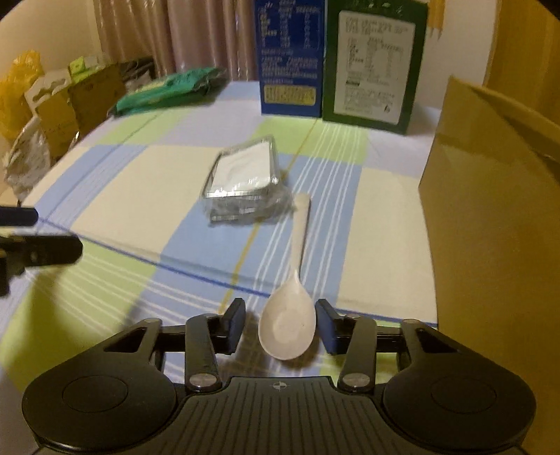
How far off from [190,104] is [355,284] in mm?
428

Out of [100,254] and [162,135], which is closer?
[100,254]

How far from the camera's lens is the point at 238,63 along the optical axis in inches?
43.13

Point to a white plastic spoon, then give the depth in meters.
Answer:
(288,324), 0.141 meters

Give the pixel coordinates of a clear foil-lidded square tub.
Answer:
(244,179)

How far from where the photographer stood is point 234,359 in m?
0.148

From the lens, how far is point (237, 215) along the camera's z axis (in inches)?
8.49

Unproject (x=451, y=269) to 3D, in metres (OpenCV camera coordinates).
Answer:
(0.116, 0.018, 0.149)

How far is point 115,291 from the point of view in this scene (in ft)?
0.599

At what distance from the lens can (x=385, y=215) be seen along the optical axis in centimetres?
22.4

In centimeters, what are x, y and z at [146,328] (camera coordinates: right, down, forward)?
(-4.6, 3.0, 8.0)

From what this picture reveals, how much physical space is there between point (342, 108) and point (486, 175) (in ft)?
0.846

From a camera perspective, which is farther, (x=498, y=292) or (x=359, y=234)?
(x=359, y=234)

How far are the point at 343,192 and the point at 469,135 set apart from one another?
134 millimetres

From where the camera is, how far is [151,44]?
3.376 ft

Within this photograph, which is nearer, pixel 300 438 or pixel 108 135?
pixel 300 438

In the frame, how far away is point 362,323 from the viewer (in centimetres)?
9.0

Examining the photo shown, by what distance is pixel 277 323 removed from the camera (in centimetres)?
14.2

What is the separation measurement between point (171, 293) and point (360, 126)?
0.318 meters
